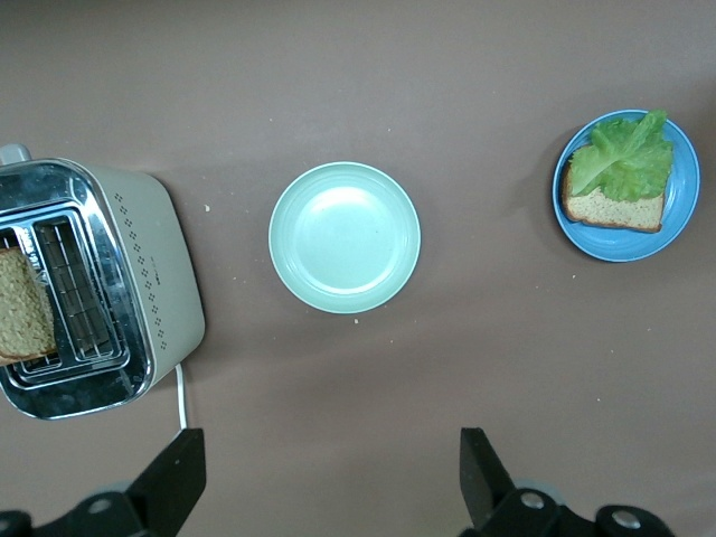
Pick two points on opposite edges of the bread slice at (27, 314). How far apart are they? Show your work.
Real span ≈ 9.3 cm
Opposite edges: (27, 261), (27, 359)
Span in pixels = 359 − 261 = 98 px
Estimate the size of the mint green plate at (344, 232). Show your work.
Real span ≈ 19.8 cm
Opposite edges: (269, 237), (420, 237)
Span in pixels = 420 − 269 = 151 px
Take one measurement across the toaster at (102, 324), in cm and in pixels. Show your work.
Real span ≈ 24.3 cm
Opposite edges: (102, 167), (102, 410)
Span in pixels = 410 − 167 = 243 px
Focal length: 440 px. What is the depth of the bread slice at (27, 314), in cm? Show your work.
Depth = focal length × real span ÷ span in pixels = 440 × 9.3 ÷ 98 = 41.8 cm
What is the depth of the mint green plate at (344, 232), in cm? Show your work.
Depth = focal length × real span ÷ span in pixels = 440 × 19.8 ÷ 151 = 57.7 cm
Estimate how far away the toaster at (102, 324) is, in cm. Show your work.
Depth = focal length × real span ÷ span in pixels = 440 × 24.3 ÷ 243 = 44.0 cm
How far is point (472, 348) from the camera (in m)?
0.616
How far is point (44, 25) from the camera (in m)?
0.543
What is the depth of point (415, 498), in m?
0.647
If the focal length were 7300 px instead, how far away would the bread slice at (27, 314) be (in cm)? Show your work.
Depth = focal length × real span ÷ span in pixels = 7300 × 9.3 ÷ 98 = 692.8 cm
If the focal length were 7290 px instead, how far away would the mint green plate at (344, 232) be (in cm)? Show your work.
Depth = focal length × real span ÷ span in pixels = 7290 × 19.8 ÷ 151 = 955.9 cm
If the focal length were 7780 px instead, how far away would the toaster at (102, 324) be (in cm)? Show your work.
Depth = focal length × real span ÷ span in pixels = 7780 × 24.3 ÷ 243 = 778.0 cm
